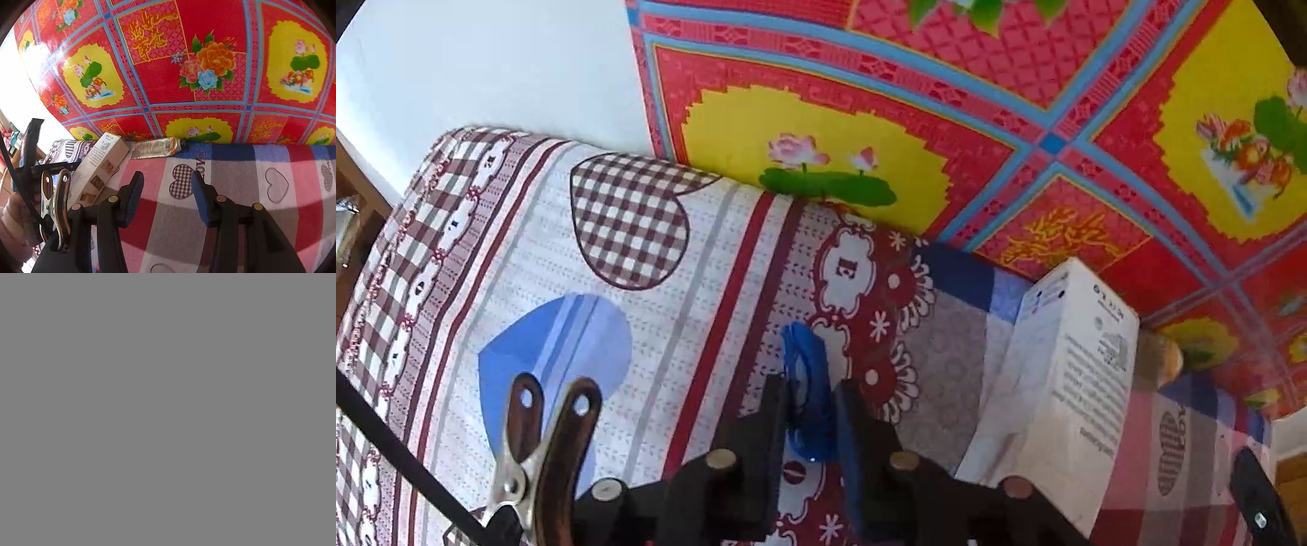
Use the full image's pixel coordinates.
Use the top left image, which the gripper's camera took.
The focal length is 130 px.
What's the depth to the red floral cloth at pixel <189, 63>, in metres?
0.119 metres

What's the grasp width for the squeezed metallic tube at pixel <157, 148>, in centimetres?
3.3 centimetres

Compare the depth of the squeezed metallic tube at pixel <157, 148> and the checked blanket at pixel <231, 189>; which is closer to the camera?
the checked blanket

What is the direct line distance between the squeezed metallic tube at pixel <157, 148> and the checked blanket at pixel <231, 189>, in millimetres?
137 millimetres

